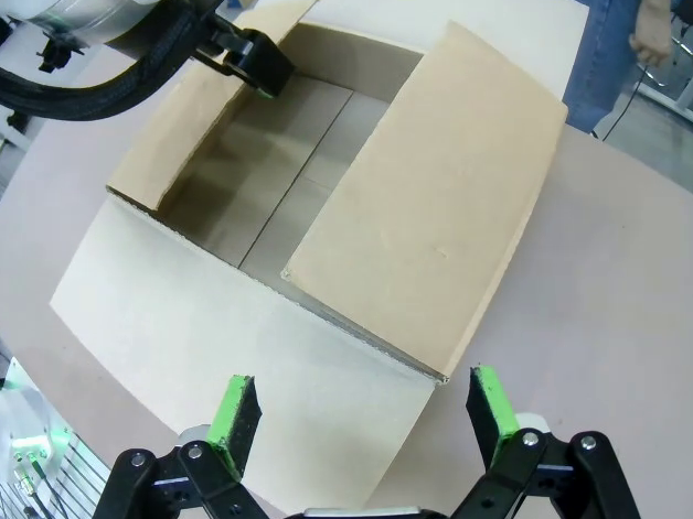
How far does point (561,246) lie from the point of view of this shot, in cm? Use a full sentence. In this image, the depth of point (561,246) is roughly 35.3 centimetres.
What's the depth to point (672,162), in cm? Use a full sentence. The estimated depth of point (672,162) from the camera is 113.9 centimetres.
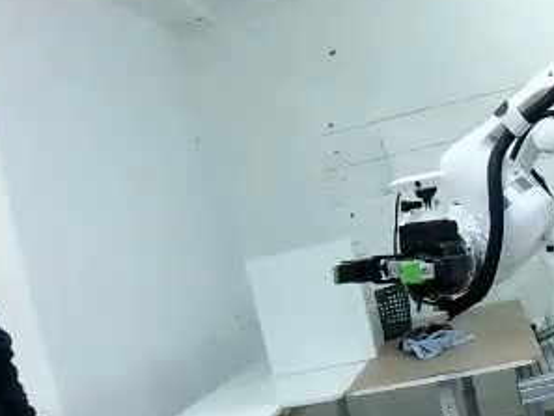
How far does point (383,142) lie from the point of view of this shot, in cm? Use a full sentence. In this image, the depth of point (383,142) is roughly 319.3 centimetres.
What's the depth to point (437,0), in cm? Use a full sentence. The estimated depth of point (437,0) from the camera is 303.6 centimetres.
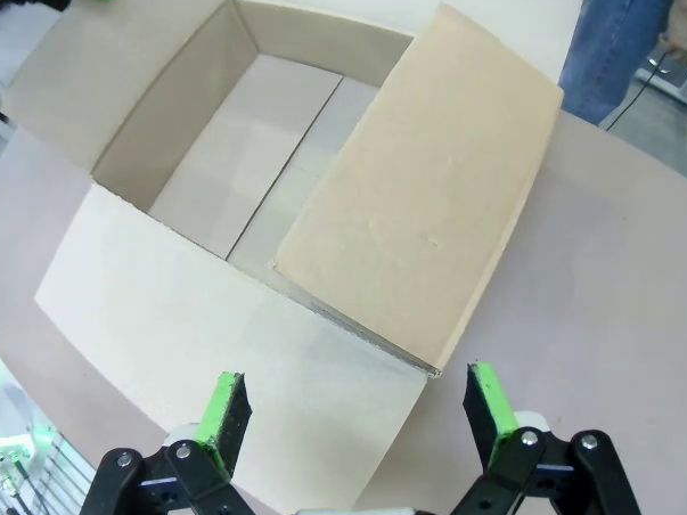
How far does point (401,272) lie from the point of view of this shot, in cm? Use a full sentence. In this image, the depth of point (401,272) is roughly 24.6 centimetres.
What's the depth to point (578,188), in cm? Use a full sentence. The estimated depth of point (578,188) from the camera is 36.4 centimetres.
